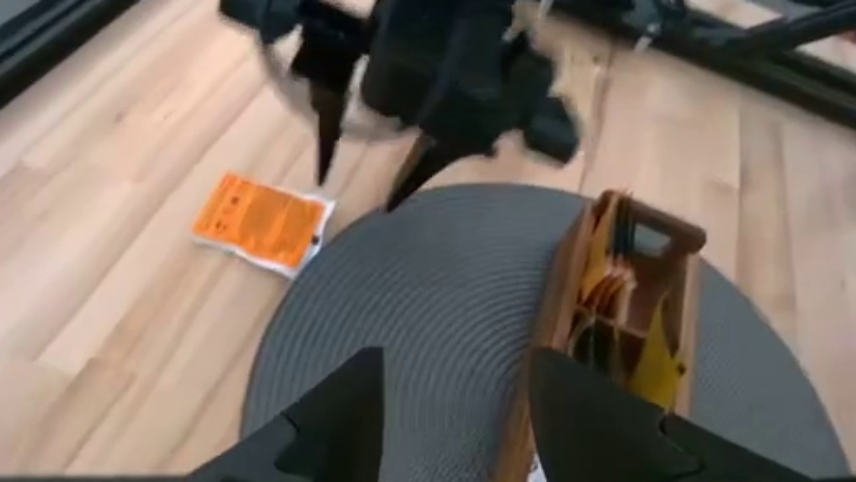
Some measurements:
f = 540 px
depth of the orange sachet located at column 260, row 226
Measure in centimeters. 34.0 centimeters
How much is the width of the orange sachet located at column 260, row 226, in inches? 3.1 inches
